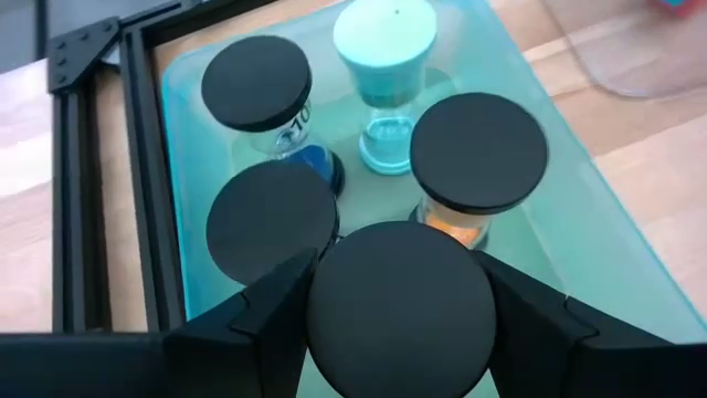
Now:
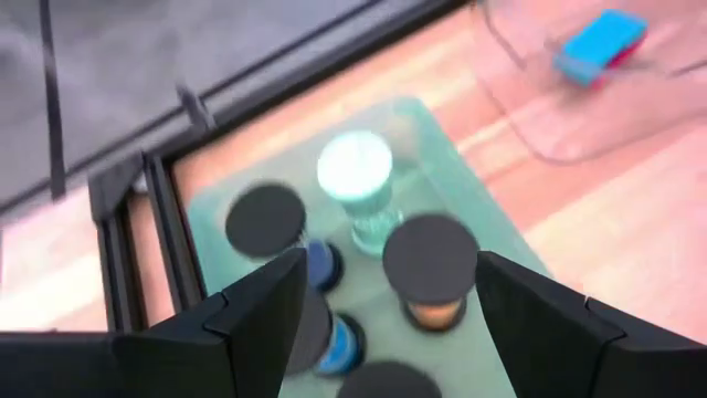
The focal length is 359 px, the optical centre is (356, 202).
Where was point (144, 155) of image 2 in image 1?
[120, 24]
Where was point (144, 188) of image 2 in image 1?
[115, 61]
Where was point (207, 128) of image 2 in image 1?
[200, 3]
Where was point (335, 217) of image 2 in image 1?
[341, 125]
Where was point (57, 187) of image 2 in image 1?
hidden
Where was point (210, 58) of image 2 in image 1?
out of view
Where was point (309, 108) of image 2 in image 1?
out of view
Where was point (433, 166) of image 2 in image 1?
[469, 81]
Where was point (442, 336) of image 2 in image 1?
hidden
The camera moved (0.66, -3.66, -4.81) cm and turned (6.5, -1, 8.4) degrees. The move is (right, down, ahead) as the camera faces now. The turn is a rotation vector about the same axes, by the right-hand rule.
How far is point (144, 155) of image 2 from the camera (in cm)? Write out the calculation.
Same point in image 1: (120, 24)
Lens distortion: small
Corrected for the turn = (120, 24) rotated by (-6.5, 1, -8.4) degrees = (119, 107)
Disparity in y = 107 - 155 = -48 px
Pixels from centre = 107 - 202 = -95 px
Depth = (focal length × move down - pixels from centre × move ahead) / disparity = (359 × (-3.66) - (-95) × (-4.81)) / (-48) = (-1313.94 - 456.95) / (-48) = -1770.89 / (-48) = 36.9 cm
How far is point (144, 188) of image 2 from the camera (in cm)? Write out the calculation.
Same point in image 1: (115, 61)
Lens distortion: small
Corrected for the turn = (115, 61) rotated by (-6.5, 1, -8.4) degrees = (117, 141)
Disparity in y = 141 - 188 = -47 px
Pixels from centre = 141 - 202 = -61 px
Depth = (focal length × move down - pixels from centre × move ahead) / disparity = (359 × (-3.66) - (-61) × (-4.81)) / (-47) = (-1313.94 - 293.41) / (-47) = -1607.35 / (-47) = 34.2 cm
